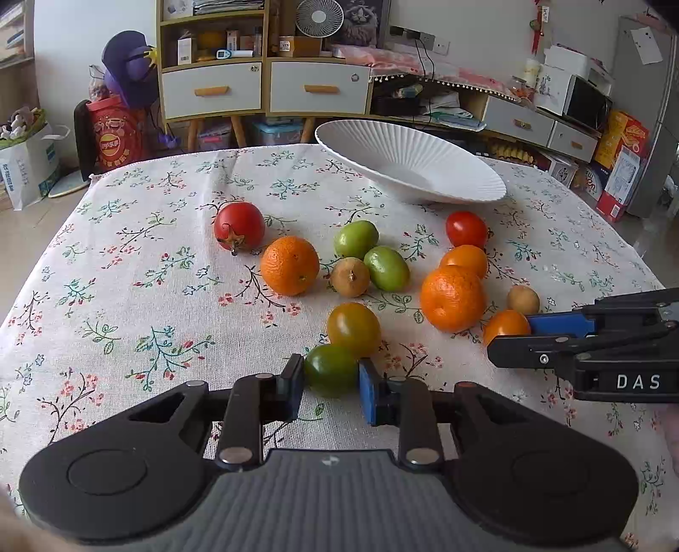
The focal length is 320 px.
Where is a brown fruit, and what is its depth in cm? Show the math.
Pixel: (350, 278)
Edge pixels: (336, 263), (365, 291)
Span in pixels = √((365 - 336)² + (291 - 263)²) = 40 px
Real span ≈ 2.5 cm
Distance from the camera = focal length × real span / span in pixels = 320 × 2.5 / 40 = 20.0 cm
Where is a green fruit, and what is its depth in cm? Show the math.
Pixel: (390, 273)
Edge pixels: (378, 246), (397, 291)
Span in pixels = √((397 - 378)² + (291 - 246)²) = 49 px
Real span ≈ 3.2 cm
Distance from the camera = focal length × real span / span in pixels = 320 × 3.2 / 49 = 20.9 cm
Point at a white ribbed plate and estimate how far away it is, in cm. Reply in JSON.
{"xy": [413, 165], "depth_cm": 34.9}
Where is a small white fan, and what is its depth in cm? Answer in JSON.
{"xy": [324, 20], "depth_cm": 84.6}
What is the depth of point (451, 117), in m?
1.083
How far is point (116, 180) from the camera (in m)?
0.316
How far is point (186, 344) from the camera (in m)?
0.169
